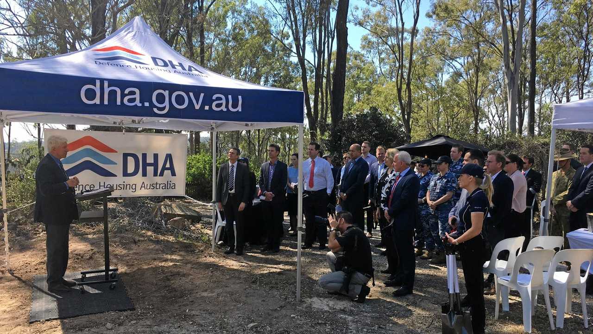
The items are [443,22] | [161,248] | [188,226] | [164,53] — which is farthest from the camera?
[443,22]

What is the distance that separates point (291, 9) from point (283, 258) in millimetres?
18970

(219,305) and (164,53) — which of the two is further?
(164,53)

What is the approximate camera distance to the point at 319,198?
7270mm

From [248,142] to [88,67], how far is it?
109 feet

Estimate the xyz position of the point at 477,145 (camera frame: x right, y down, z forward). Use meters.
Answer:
(5.60, -0.66, 12.14)

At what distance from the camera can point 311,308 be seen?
4.50 metres

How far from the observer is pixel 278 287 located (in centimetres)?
519

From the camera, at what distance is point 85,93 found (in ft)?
12.5

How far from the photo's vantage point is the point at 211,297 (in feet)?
15.7

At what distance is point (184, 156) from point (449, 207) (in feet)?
14.3

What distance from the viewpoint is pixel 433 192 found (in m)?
6.08

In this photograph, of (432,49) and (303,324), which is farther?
(432,49)

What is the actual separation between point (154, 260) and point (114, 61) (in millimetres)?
3248

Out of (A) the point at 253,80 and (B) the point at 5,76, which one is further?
(A) the point at 253,80

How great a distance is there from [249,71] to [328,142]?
14726 mm

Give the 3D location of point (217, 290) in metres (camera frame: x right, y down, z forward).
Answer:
(-1.00, 1.58, 5.02)

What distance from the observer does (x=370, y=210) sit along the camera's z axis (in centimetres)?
764

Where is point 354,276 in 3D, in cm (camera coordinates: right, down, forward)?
(69, 130, 468)

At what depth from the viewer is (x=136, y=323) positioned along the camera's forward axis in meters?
4.00

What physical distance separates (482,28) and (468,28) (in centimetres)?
86

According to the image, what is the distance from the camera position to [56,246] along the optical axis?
4602 mm

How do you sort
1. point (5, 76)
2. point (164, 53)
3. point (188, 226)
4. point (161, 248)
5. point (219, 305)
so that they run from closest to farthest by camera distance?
point (5, 76) < point (219, 305) < point (164, 53) < point (161, 248) < point (188, 226)
